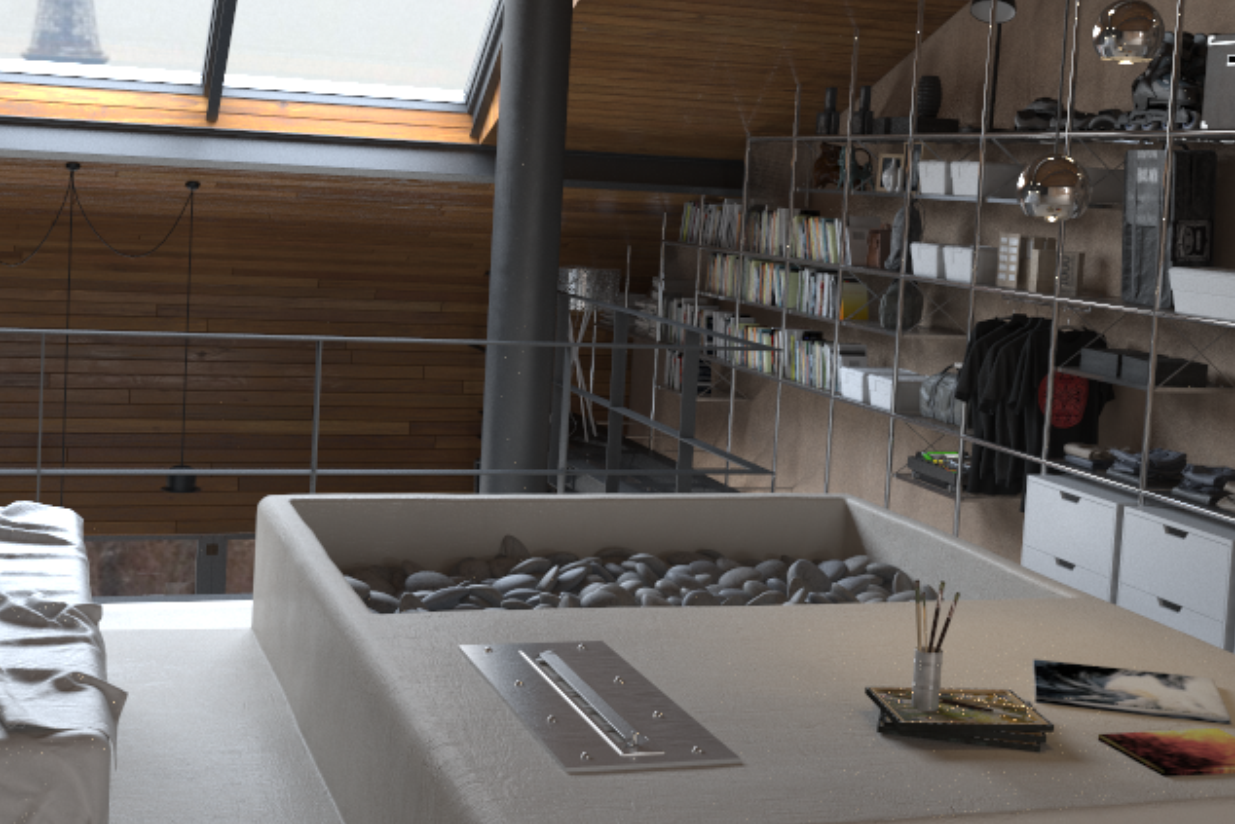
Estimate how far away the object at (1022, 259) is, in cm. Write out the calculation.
Edge pixels: (1027, 236), (1027, 292)
Actual size ≈ 21.3 cm
Size in the image = 292 - 236 = 56 px
Focal length ≈ 1730 px
Depth = focal length × actual size / size in the image = 1730 × 21.3 / 56 = 658.0 cm
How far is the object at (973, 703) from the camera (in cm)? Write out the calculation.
Edge pixels: (895, 696), (1030, 706)
Actual size ≈ 24.1 cm
Size in the image = √((1030 - 895)² + (706 - 696)²) = 135 px
Depth = focal length × actual size / size in the image = 1730 × 24.1 / 135 = 308.8 cm
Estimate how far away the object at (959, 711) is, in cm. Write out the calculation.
Edge pixels: (876, 702), (1039, 713)
Actual size ≈ 29.0 cm
Size in the image = √((1039 - 876)² + (713 - 702)²) = 163 px
Depth = focal length × actual size / size in the image = 1730 × 29.0 / 163 = 307.8 cm
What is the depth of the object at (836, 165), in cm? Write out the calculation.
Edge pixels: (811, 169), (873, 169)
Actual size ≈ 28.9 cm
Size in the image = 873 - 811 = 62 px
Depth = focal length × actual size / size in the image = 1730 × 28.9 / 62 = 806.4 cm
